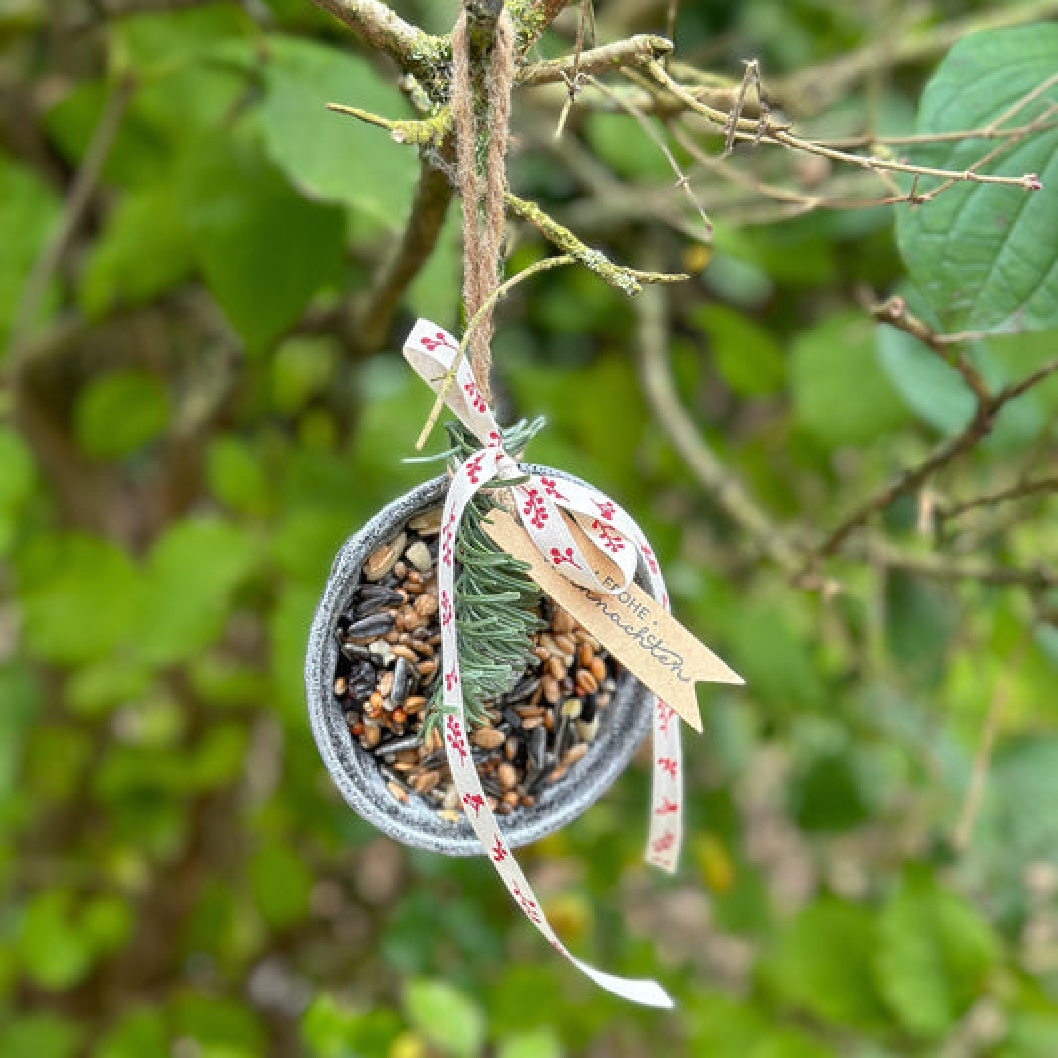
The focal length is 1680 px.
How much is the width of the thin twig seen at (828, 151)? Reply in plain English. Width-wise, the thin twig seen at (828, 151) comes in at 0.003 m.
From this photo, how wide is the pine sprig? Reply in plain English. The pine sprig measures 0.019 m across.
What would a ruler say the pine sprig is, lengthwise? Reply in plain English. Tip to tip, the pine sprig measures about 0.067 m.
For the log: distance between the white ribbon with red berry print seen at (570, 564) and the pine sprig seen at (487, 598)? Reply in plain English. Between the white ribbon with red berry print seen at (570, 564) and the pine sprig seen at (487, 598), the distance is 0.022 m.
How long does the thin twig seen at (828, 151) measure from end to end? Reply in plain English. At its longest, the thin twig seen at (828, 151) measures roughly 0.087 m.
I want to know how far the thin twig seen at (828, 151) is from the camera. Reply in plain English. The depth of the thin twig seen at (828, 151) is 0.356 m.
